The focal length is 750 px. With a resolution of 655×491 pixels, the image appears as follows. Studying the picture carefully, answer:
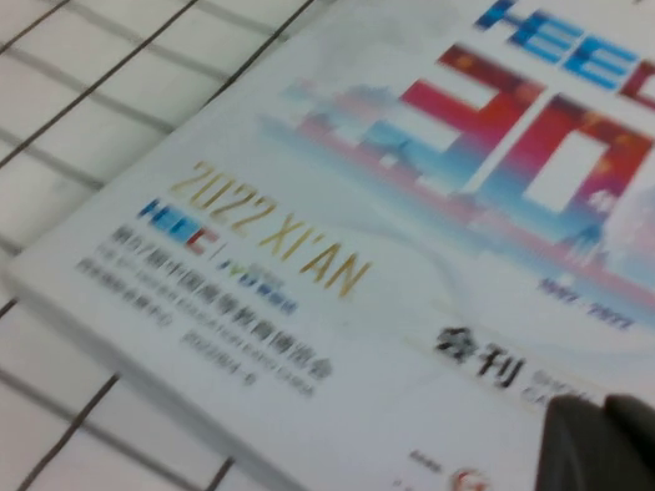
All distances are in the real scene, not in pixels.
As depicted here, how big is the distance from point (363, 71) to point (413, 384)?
150 mm

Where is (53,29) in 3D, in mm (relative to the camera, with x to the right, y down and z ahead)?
(-128, -101, 352)

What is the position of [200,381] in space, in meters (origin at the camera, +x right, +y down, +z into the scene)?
(-0.040, 0.042, 0.233)

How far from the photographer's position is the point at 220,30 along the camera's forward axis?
0.36 meters

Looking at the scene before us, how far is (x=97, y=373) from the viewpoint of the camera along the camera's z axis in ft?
0.81

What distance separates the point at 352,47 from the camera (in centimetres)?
34.0

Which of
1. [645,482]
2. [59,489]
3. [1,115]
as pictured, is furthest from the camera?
[1,115]

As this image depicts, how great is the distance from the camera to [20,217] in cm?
28.4

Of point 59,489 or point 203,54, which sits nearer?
point 59,489

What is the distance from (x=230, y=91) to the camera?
0.32 m

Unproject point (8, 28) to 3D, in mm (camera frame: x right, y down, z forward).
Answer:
(-148, -101, 349)

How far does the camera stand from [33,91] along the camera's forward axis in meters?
0.33

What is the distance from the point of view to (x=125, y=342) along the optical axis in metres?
0.24

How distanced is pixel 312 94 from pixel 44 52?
0.13 metres

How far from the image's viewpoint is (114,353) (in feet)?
0.79

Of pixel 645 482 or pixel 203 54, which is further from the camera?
pixel 203 54

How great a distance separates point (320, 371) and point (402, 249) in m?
0.06

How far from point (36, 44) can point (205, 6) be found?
0.08 meters

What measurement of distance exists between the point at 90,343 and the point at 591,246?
18.1 centimetres

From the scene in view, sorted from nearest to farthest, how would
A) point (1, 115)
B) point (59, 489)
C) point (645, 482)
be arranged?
point (645, 482) < point (59, 489) < point (1, 115)

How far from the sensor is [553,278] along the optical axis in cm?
27.2

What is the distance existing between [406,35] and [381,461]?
204mm

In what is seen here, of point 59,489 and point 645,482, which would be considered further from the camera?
point 59,489
